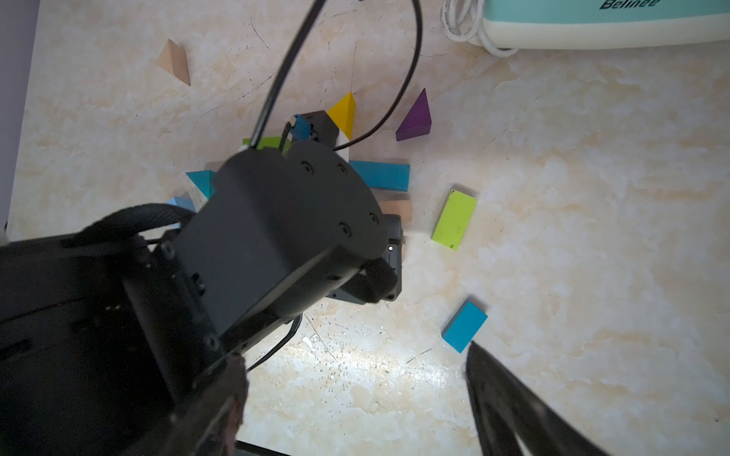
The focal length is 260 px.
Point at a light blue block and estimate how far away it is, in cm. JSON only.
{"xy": [460, 331], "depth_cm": 28.7}
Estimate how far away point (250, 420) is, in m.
0.343
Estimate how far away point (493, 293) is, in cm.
29.4
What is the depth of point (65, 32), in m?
0.472
